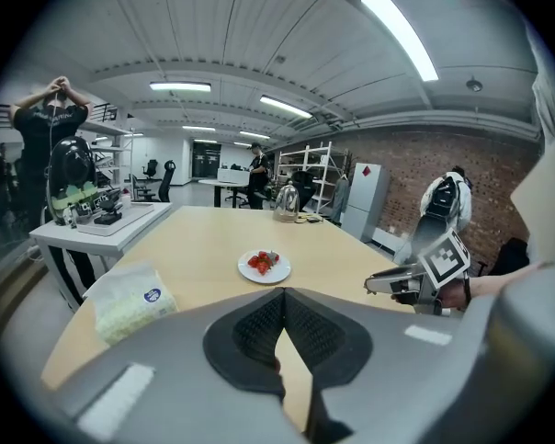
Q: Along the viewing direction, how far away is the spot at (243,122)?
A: 4.33 meters.
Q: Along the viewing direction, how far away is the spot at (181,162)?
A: 5.02 meters.
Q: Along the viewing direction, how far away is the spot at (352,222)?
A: 2.48 meters.
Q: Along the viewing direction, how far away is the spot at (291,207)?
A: 0.77 meters.
